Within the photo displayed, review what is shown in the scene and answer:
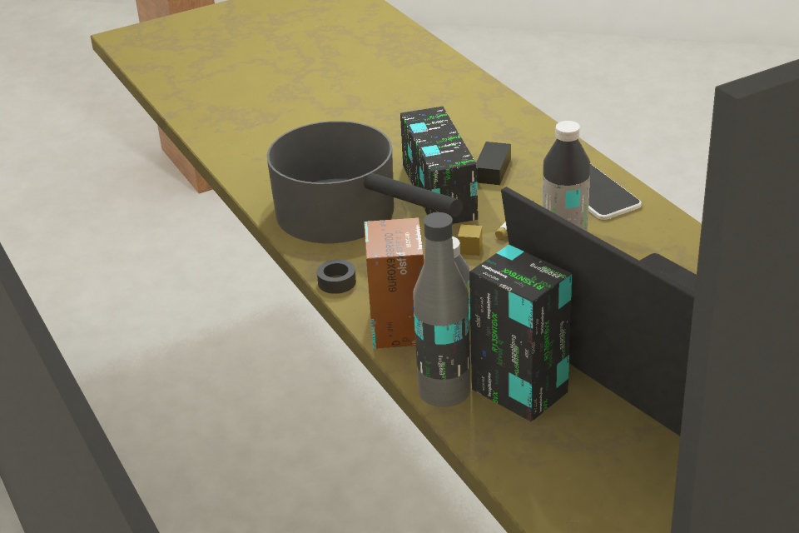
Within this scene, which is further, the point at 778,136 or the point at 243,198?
the point at 243,198

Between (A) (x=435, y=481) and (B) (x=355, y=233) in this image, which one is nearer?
(B) (x=355, y=233)

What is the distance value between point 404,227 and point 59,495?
0.55 m

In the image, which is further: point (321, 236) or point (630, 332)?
point (321, 236)

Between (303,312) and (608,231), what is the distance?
1.49 meters

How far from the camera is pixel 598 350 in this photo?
1.45 metres

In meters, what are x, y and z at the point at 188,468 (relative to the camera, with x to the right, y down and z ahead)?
(-0.438, 0.419, 2.710)

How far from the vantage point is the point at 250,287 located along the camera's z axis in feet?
10.60

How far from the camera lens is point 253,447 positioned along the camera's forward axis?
2.75m

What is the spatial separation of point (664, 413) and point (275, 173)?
0.62 m

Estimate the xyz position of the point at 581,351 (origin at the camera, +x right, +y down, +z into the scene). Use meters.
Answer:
(0.206, 0.096, 1.478)

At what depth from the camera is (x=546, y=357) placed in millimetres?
1409

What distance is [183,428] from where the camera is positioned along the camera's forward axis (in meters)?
2.81

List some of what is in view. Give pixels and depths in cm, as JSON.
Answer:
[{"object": "box", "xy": [393, 279], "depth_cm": 150.2}]

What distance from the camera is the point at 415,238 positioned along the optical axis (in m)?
1.51

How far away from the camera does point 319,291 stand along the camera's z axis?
1.66 m

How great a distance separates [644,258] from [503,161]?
0.947ft

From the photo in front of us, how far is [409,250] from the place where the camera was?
149.3 centimetres
